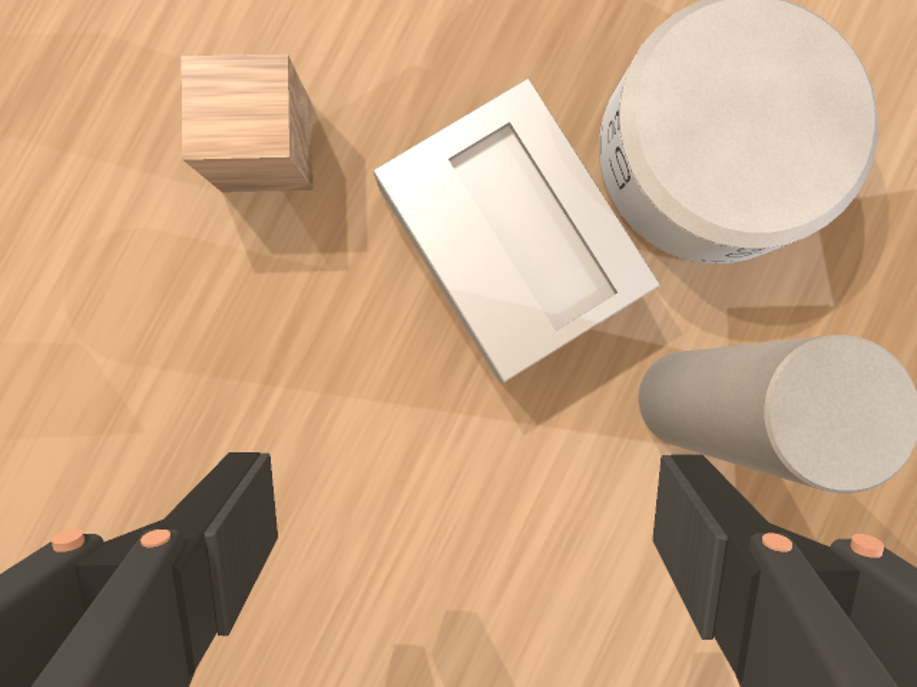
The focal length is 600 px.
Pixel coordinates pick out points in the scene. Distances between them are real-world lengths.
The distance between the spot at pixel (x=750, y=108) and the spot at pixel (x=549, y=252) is 3.0 inches.
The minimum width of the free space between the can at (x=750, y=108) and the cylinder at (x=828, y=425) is 1.3 inches.
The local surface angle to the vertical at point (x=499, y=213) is 90°.
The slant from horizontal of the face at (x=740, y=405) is 90°.
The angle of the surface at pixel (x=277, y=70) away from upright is 90°.
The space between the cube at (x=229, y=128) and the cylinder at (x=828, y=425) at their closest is 5.5 inches.
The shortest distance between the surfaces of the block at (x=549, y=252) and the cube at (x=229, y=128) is 1.0 inches.
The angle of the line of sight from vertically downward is 3°.
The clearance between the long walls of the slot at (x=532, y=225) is 1.0 inches.
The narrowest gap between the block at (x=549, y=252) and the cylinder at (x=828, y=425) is 0.9 inches.
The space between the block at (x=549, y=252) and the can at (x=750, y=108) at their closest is 0.3 inches.
